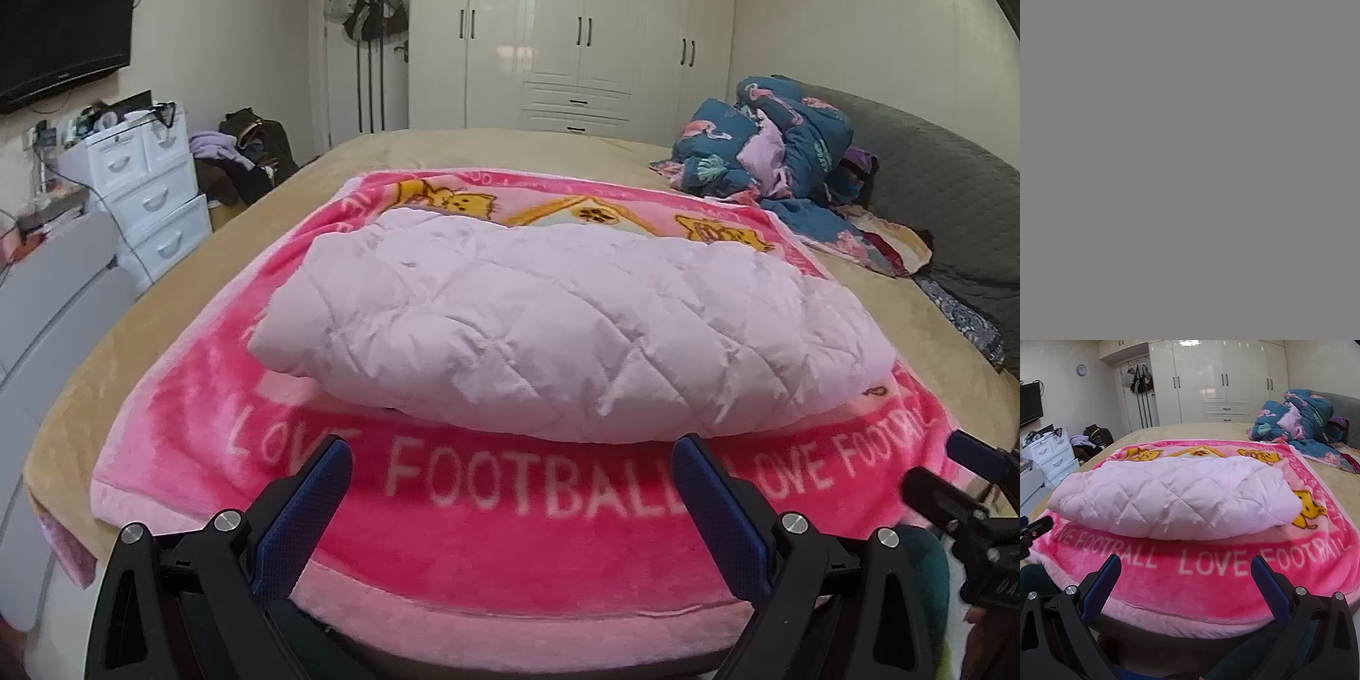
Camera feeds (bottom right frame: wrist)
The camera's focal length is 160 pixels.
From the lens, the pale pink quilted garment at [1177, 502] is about 10.8 inches away.
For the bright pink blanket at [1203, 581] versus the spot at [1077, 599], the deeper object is the bright pink blanket at [1203, 581].
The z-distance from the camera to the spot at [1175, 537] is 11.2 inches.
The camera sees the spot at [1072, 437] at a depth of 57.0 inches.
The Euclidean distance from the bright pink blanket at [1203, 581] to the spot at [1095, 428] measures 104.1 inches.
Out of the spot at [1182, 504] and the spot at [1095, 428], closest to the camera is the spot at [1182, 504].
